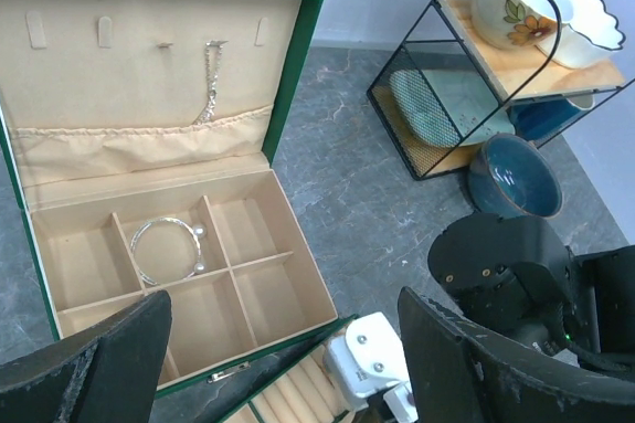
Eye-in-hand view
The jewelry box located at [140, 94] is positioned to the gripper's left.
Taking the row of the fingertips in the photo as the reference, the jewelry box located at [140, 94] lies above it.
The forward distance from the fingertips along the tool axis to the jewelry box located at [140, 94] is 0.22 meters.
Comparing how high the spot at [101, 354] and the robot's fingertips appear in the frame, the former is lower.
